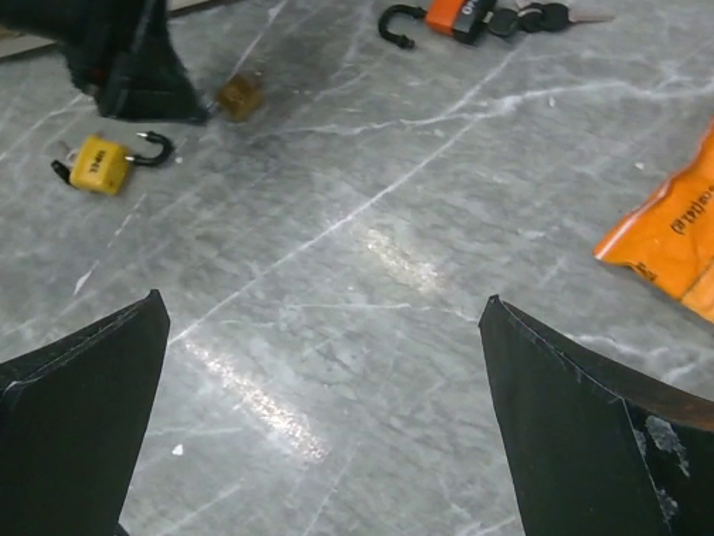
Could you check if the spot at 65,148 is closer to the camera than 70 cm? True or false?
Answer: True.
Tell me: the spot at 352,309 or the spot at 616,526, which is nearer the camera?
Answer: The spot at 616,526.
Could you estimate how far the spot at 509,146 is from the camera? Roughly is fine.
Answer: 41 cm.
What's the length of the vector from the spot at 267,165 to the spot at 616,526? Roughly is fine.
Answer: 42 cm.
